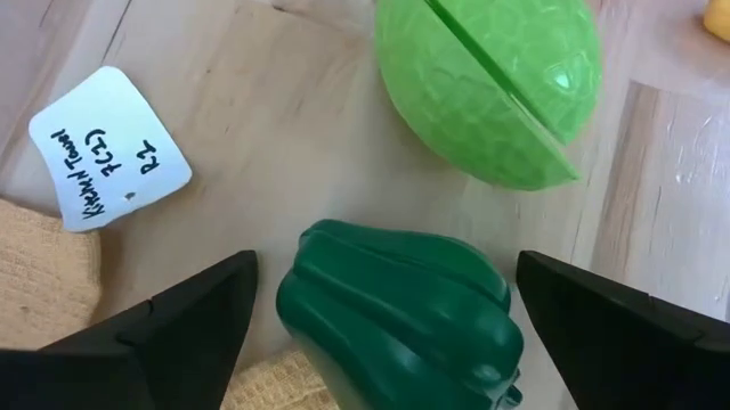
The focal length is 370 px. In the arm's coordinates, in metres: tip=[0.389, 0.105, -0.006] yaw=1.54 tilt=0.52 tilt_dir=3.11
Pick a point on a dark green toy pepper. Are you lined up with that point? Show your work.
Dark green toy pepper: pixel (398, 313)
Where the gripper would land: (398, 266)
Gap right in the picture ≈ -0.003 m
Gap up in the picture ≈ -0.010 m
Picture right, in the arm's axes = (cos(yaw), sin(yaw)) = (cos(1.54), sin(1.54)) = (0.031, 1.000)
Picture up, in the arm's axes = (-sin(yaw), cos(yaw)) = (-1.000, 0.031)
Move = gap right · picture right + gap up · picture up = -0.003 · (0.031, 1.000) + (-0.010) · (-1.000, 0.031) = (0.010, -0.003) m
New position = tip + move = (0.389, 0.105) + (0.010, -0.003) = (0.399, 0.102) m
Length of the move = √(0.010² + (-0.003)²) = 0.010 m
Lined up (within 0.02 m)? 0.010 < 0.02, so yes
